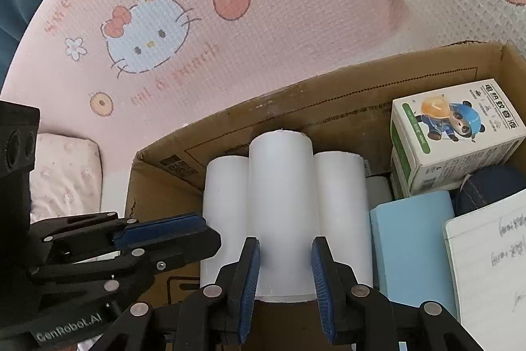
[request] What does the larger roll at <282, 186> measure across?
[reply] About 41 mm.
